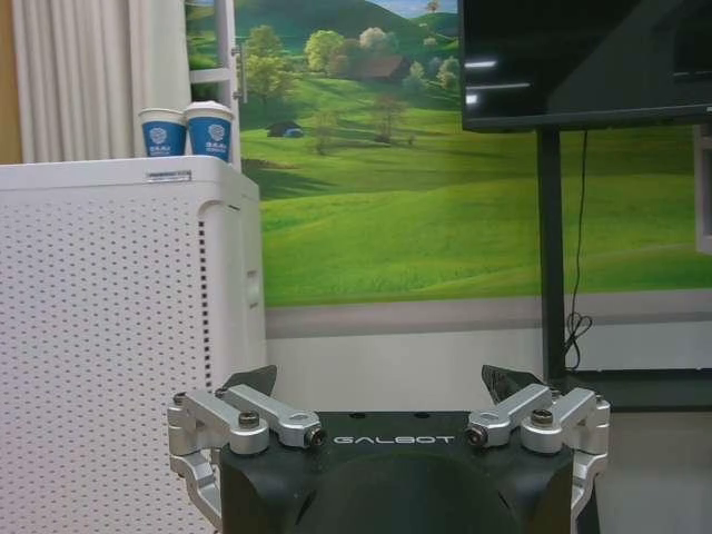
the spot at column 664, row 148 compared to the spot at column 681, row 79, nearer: The spot at column 681, row 79.
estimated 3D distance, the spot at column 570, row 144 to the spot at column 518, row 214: 0.220 m.
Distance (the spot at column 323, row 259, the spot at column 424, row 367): 0.387 m.
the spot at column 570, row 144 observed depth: 1.111 m.
